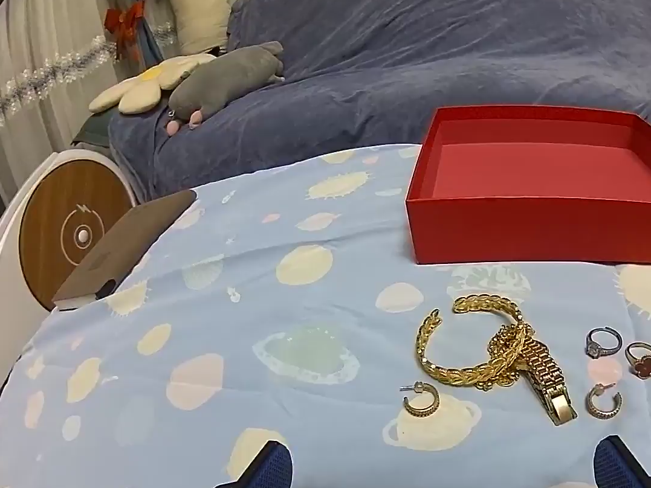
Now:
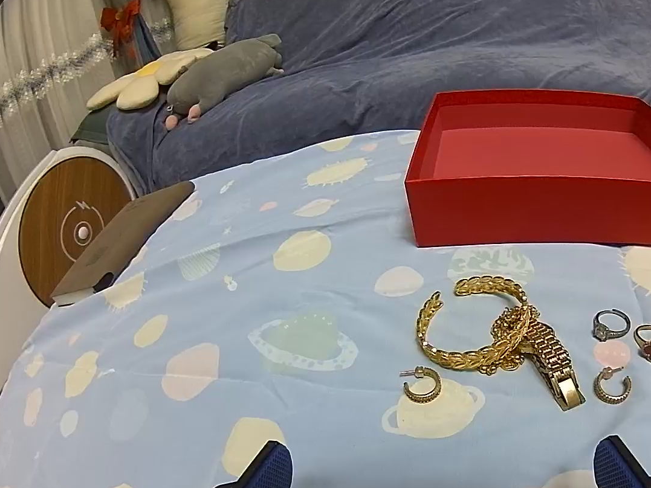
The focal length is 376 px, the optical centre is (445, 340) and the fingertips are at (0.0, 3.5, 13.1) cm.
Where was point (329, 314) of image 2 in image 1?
[332, 329]
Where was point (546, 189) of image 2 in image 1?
[541, 211]
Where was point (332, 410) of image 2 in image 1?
[335, 422]
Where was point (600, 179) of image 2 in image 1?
[597, 200]
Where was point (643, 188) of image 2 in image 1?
[638, 209]
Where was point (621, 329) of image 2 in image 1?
[613, 347]
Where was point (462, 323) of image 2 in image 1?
[460, 340]
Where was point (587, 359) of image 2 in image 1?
[580, 376]
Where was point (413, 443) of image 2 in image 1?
[412, 454]
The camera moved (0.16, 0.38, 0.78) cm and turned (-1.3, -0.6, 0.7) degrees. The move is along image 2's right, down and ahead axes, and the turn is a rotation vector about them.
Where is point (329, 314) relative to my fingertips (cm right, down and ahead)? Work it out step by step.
Same point in image 1: (332, 329)
Lens distortion: small
Corrected for the turn = (332, 329) rotated by (1.3, 0.6, -0.7) degrees = (336, 322)
Shift in y = 322 - 314 = 8 px, too small to triangulate
Estimated depth ≈ 21.0 cm
Right of the camera ≈ -6.7 cm
Down from the camera ≈ -1.5 cm
Offset = (right, down, depth) - fingertips = (-6.7, -1.5, 21.0) - (0.0, 3.5, 13.1) = (-6.7, -5.0, 7.9) cm
Between the fingers? no
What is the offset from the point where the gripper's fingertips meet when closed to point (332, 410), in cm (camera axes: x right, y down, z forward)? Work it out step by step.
Same point in image 1: (335, 422)
Lens distortion: small
Corrected for the turn = (335, 422) rotated by (1.3, 0.6, -0.7) degrees = (341, 414)
Shift in x = 341 - 332 = 9 px, too small to triangulate
Estimated depth ≈ 17.0 cm
Right of the camera ≈ -5.4 cm
Down from the camera ≈ 3.3 cm
Offset = (right, down, depth) - fingertips = (-5.4, 3.3, 17.0) - (0.0, 3.5, 13.1) = (-5.4, -0.2, 3.9) cm
Between the fingers? no
